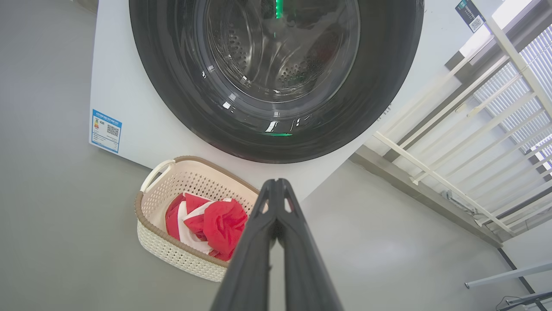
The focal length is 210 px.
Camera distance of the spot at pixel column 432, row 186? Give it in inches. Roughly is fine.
74
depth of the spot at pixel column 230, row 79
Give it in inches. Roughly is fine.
19
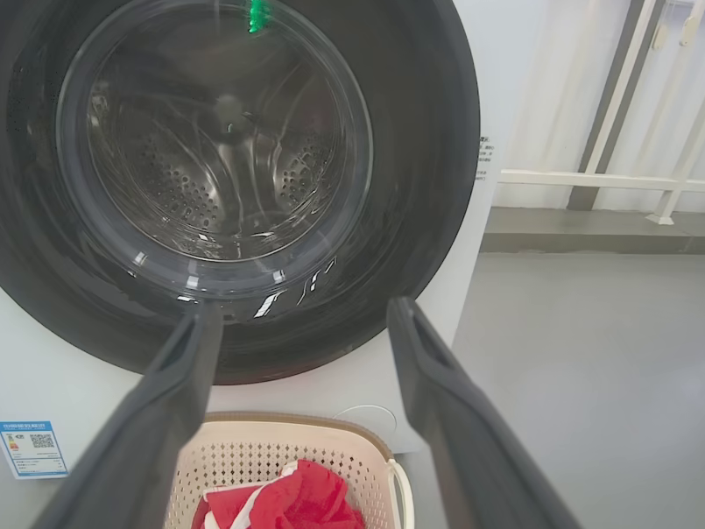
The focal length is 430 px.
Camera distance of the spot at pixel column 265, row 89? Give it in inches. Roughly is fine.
16
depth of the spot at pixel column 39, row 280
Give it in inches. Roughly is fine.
15
